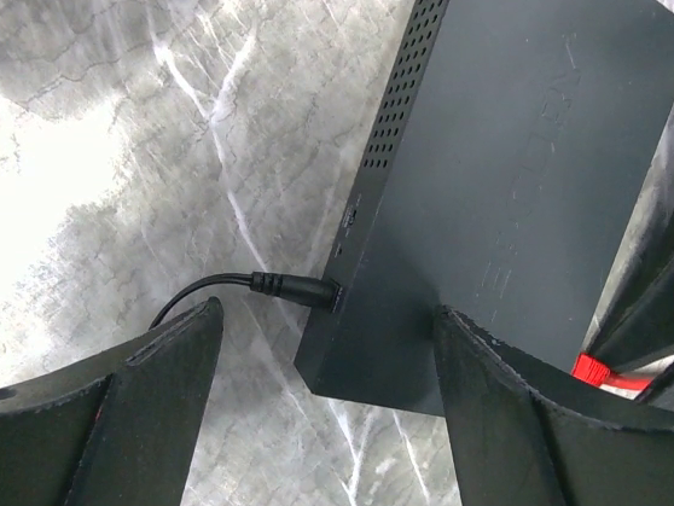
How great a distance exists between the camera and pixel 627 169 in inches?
6.62

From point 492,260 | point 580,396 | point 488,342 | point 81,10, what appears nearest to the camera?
point 580,396

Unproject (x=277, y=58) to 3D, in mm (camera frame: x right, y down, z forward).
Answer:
(-18, -60, 146)

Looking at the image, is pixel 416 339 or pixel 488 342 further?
pixel 416 339

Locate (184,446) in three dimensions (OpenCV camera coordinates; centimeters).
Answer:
(-3.9, 5.0, 12.1)

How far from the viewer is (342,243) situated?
6.14 inches

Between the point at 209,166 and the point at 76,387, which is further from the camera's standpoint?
the point at 209,166

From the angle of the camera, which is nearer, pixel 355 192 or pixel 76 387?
pixel 76 387

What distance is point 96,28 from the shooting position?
12.9 cm

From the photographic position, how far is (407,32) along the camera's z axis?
0.155 metres

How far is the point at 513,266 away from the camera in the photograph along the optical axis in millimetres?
159

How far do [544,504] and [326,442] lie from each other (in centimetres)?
12.0

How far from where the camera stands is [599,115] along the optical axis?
160 millimetres

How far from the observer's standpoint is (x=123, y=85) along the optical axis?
0.134 metres

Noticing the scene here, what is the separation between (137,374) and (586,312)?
0.508 ft

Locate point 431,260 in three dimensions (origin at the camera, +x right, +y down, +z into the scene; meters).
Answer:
(0.030, 0.002, 0.149)

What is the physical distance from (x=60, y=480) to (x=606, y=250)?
177 millimetres

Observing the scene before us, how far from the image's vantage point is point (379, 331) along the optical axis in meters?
0.147

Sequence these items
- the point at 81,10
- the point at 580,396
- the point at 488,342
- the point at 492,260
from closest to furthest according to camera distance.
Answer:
the point at 580,396 → the point at 488,342 → the point at 81,10 → the point at 492,260

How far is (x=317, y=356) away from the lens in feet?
0.485

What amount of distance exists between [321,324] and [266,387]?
1.31 inches

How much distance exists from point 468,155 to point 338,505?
14.0cm

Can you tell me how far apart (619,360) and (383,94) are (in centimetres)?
14.9
